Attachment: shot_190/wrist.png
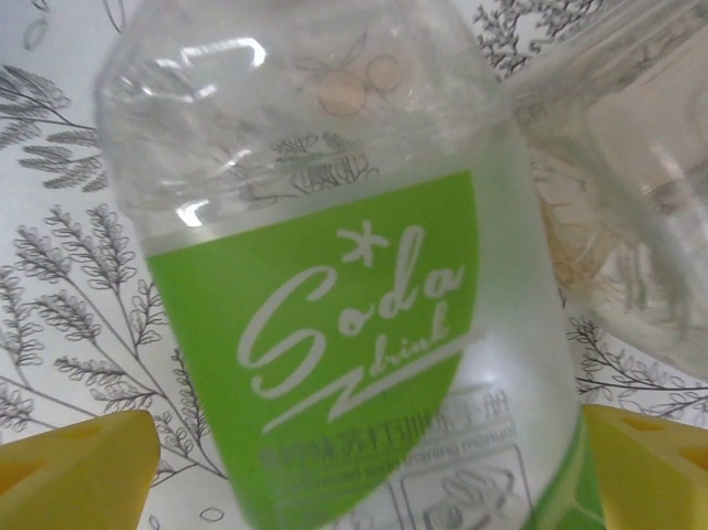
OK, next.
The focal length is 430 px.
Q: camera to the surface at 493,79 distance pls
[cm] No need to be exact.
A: Approximately 10 cm
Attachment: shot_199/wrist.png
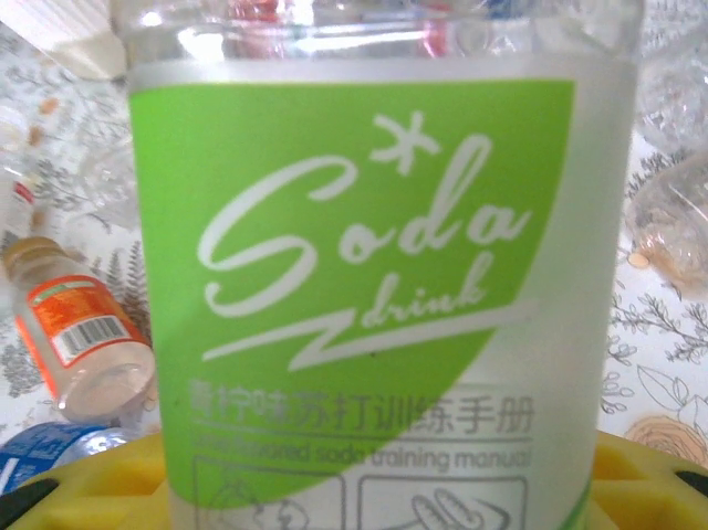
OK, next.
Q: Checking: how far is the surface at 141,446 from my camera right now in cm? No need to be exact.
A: Approximately 7 cm
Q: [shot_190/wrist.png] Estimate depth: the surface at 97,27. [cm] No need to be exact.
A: Approximately 10 cm
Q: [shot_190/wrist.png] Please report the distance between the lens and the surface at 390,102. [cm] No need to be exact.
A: Approximately 10 cm
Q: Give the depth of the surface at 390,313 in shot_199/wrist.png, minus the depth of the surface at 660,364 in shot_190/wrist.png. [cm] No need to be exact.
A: -8 cm
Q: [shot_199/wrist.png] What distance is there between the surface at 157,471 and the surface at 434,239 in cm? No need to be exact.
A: Approximately 6 cm
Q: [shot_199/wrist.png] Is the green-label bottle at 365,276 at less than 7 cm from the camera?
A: Yes
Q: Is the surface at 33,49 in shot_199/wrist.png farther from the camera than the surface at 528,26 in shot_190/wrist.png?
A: Yes
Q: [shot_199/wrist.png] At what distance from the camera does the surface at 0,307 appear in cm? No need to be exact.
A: Approximately 35 cm
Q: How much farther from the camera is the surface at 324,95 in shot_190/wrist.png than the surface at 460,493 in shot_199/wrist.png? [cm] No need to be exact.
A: 6 cm
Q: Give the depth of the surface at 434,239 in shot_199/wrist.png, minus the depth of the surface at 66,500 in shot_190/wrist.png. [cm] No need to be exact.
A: -3 cm
